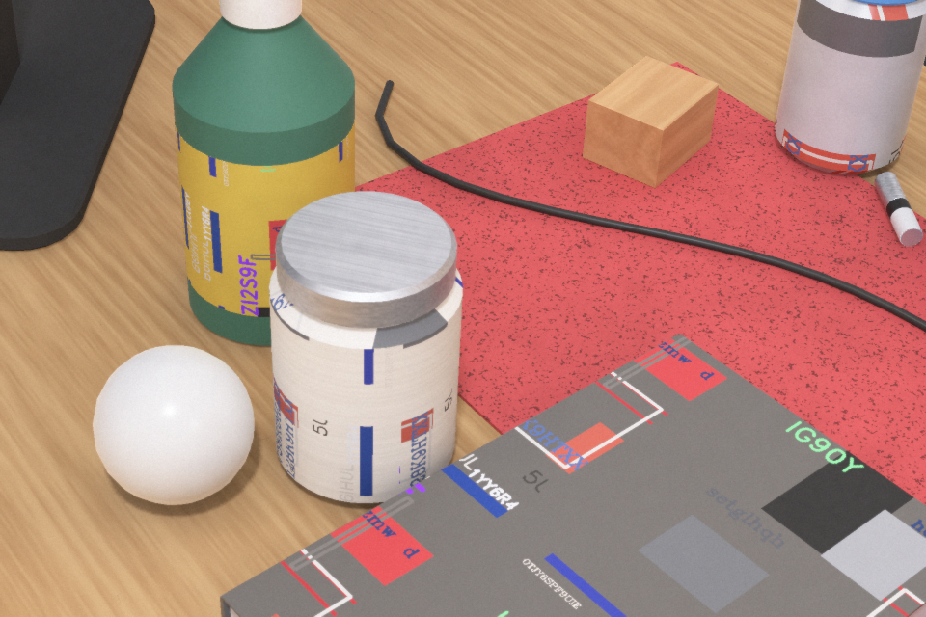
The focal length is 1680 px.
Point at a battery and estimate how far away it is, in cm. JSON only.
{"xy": [898, 209], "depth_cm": 75.2}
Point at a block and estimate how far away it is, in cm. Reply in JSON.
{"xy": [649, 120], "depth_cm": 75.8}
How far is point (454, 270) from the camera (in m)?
0.57
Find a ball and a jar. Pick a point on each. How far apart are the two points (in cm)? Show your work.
Ball: pixel (174, 424), depth: about 57.3 cm
Jar: pixel (365, 345), depth: about 56.0 cm
Gap in the image plane: about 7.1 cm
Depth gap = 57.3 - 56.0 = 1.3 cm
Total distance = sqrt(gap in the image plane^2 + depth gap^2) = sqrt(7.1^2 + 1.3^2) = 7.2 cm
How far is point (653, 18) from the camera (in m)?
0.90
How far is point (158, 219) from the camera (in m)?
0.74
